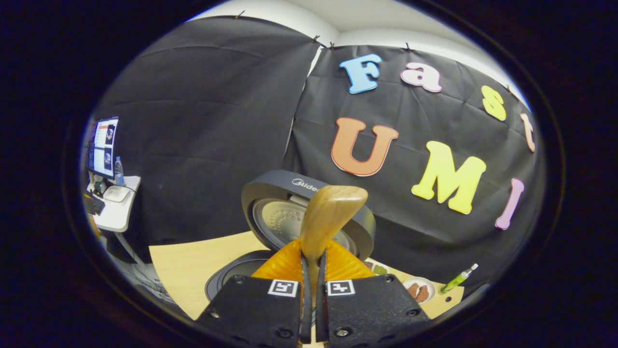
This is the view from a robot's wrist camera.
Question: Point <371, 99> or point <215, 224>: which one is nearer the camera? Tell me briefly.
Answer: Point <371, 99>, it seems.

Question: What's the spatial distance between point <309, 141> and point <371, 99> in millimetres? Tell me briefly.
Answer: roughly 446 millimeters

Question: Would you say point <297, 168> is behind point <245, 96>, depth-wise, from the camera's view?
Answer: Yes.

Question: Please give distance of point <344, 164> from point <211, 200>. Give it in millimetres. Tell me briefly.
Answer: Somewhere around 837 millimeters.

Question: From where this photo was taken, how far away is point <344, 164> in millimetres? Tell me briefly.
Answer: The depth is 762 millimeters.

